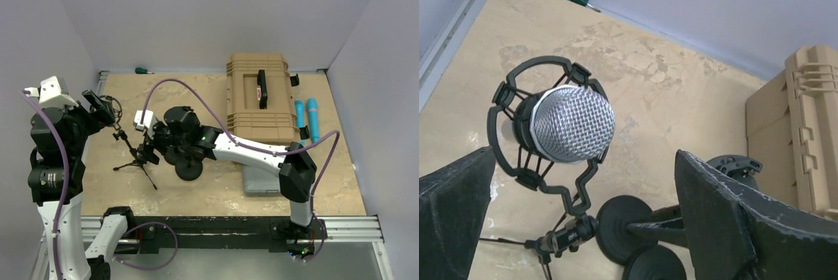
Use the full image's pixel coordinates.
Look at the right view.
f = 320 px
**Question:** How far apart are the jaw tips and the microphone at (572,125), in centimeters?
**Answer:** The distance separating the microphone at (572,125) from the fingertips is 3.6 centimeters.

